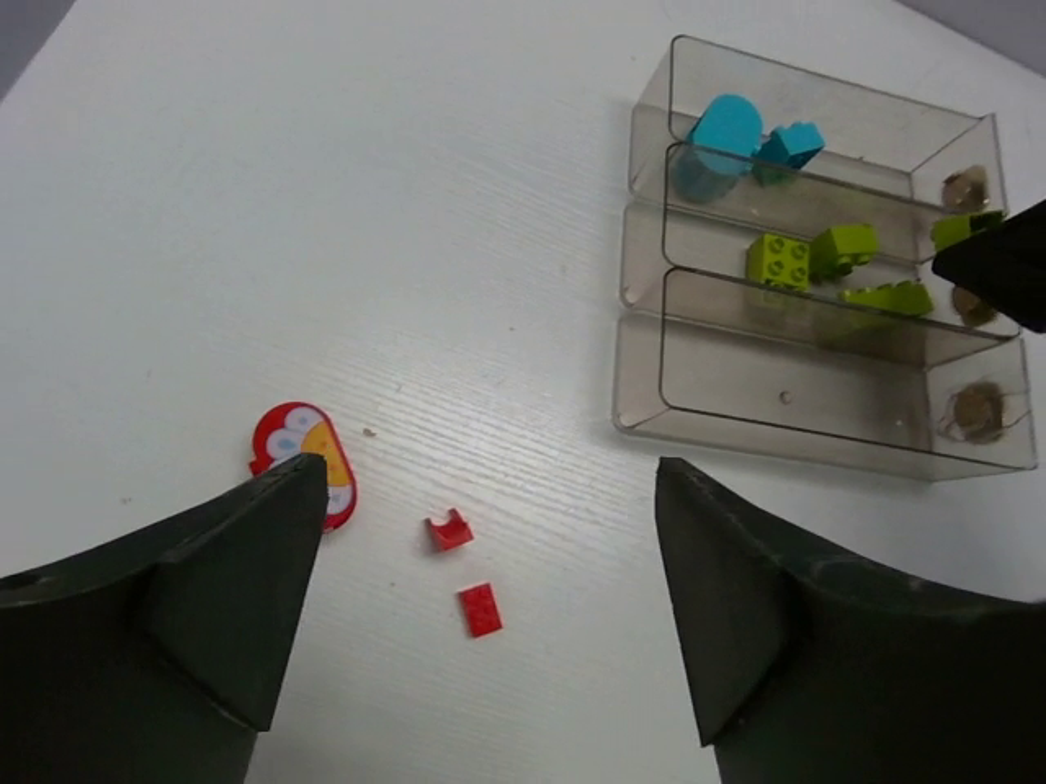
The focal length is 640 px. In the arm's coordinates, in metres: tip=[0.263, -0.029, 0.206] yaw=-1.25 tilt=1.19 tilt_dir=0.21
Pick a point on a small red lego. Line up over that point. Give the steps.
Small red lego: at (478, 600)
Spot straight below the gripper: (406, 537)
Error right in the picture ≈ 0.037 m
Error up in the picture ≈ -0.031 m
Picture right, in the arm's axes = (cos(yaw), sin(yaw)) = (cos(-1.25), sin(-1.25)) = (0.315, -0.949)
Picture up, in the arm's axes = (-sin(yaw), cos(yaw)) = (0.949, 0.315)
Move = error right × picture right + error up × picture up = 0.037 × (0.315, -0.949) + (-0.031) × (0.949, 0.315) = (-0.018, -0.045) m
Goal = tip + move = (0.263, -0.029) + (-0.018, -0.045) = (0.245, -0.074) m
Distance to move = √((-0.018)² + (-0.045)²) = 0.048 m
Already lined up (within 0.02 m)? 0.048 ≥ 0.02, so no
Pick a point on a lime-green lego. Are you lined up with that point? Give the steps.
Lime-green lego: at (840, 249)
Spot straight below the gripper: (406, 537)
Error right in the picture ≈ 0.259 m
Error up in the picture ≈ 0.179 m
Picture right, in the arm's axes = (cos(yaw), sin(yaw)) = (cos(-1.25), sin(-1.25)) = (0.315, -0.949)
Picture up, in the arm's axes = (-sin(yaw), cos(yaw)) = (0.949, 0.315)
Move = error right × picture right + error up × picture up = 0.259 × (0.315, -0.949) + 0.179 × (0.949, 0.315) = (0.251, -0.189) m
Goal = tip + move = (0.263, -0.029) + (0.251, -0.189) = (0.514, -0.218) m
Distance to move = √(0.251² + (-0.189)²) = 0.314 m
Lined up (within 0.02 m)? 0.314 ≥ 0.02, so no
